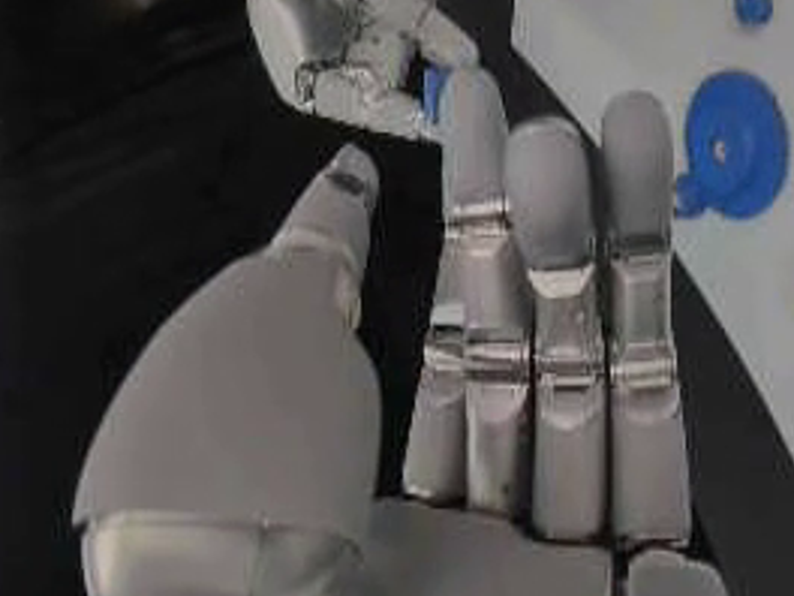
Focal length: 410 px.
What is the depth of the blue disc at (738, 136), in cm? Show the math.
Physical size ≈ 5.7 cm
Endpoints: (738, 73), (738, 218)
Apparent size = 218 - 73 = 145 px
Depth = focal length · physical size / apparent size = 410 · 5.7 / 145 = 16.1 cm
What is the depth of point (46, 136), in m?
1.072
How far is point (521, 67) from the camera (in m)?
0.363
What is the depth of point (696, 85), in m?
0.179
